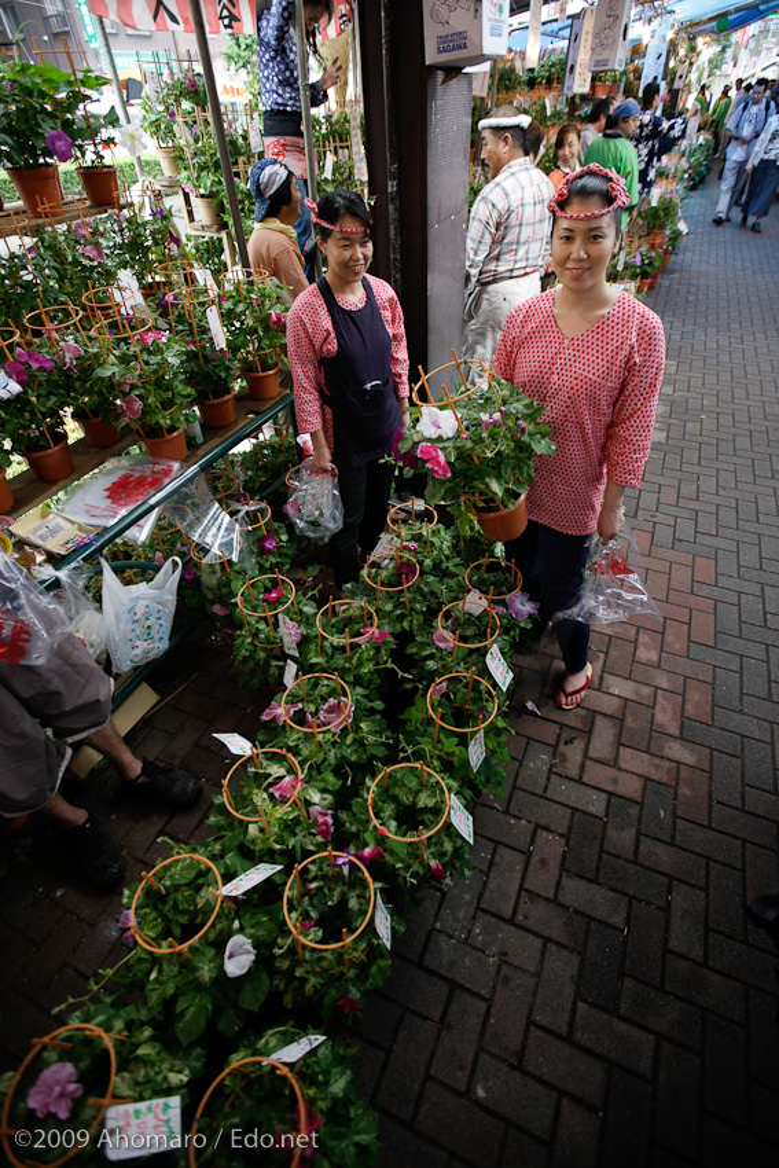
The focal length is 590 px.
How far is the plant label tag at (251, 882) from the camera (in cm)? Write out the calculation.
Opposite edges: (223, 896), (273, 864)
Actual span ≈ 16.1 cm
Span in pixels = √((273 − 223)² + (896 − 864)²) = 59 px
Depth = focal length × actual span ÷ span in pixels = 590 × 16.1 ÷ 59 = 161.0 cm
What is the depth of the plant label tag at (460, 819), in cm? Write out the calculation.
Opposite edges: (451, 793), (473, 844)
Actual span ≈ 17.2 cm
Span in pixels = √((473 − 451)² + (844 − 793)²) = 56 px
Depth = focal length × actual span ÷ span in pixels = 590 × 17.2 ÷ 56 = 181.2 cm
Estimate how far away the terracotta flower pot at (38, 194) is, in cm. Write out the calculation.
Opposite edges: (6, 171), (58, 171)
Actual span ≈ 26.4 cm
Span in pixels = 58 − 6 = 52 px
Depth = focal length × actual span ÷ span in pixels = 590 × 26.4 ÷ 52 = 299.5 cm
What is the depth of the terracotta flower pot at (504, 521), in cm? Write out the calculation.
Opposite edges: (475, 515), (526, 495)
Actual span ≈ 20.7 cm
Span in pixels = √((526 − 475)² + (515 − 495)²) = 55 px
Depth = focal length × actual span ÷ span in pixels = 590 × 20.7 ÷ 55 = 222.1 cm
